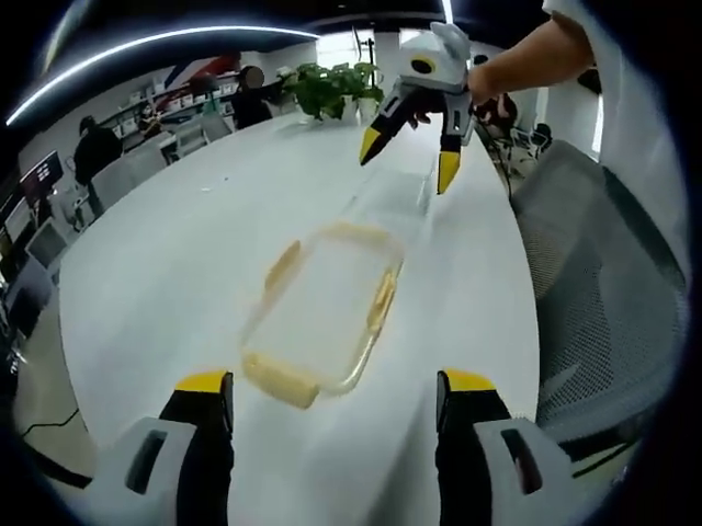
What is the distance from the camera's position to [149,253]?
11.41 inches

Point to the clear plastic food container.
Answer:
[325, 308]

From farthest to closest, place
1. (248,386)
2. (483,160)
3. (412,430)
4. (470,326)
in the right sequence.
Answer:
(483,160), (470,326), (248,386), (412,430)

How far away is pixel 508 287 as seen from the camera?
0.21 metres

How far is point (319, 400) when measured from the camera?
0.486ft

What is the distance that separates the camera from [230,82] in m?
2.52

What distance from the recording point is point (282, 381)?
159 millimetres

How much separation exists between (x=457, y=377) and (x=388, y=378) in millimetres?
75

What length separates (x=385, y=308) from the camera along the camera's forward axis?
0.20m

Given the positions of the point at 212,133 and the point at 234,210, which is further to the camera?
the point at 212,133

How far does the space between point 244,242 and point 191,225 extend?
0.15 m

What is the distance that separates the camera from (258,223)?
1.028 ft

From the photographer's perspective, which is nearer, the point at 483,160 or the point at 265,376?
the point at 265,376

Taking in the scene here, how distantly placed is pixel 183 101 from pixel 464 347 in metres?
4.49

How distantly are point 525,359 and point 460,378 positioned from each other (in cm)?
12.4

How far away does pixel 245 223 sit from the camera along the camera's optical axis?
1.040 feet

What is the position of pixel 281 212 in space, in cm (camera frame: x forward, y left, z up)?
(32.9, 9.7, 8.0)

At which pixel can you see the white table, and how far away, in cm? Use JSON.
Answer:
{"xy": [165, 274], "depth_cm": 25.1}

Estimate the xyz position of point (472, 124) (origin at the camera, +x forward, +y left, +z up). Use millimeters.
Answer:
(205, -146, 165)

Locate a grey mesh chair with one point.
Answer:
(597, 285)
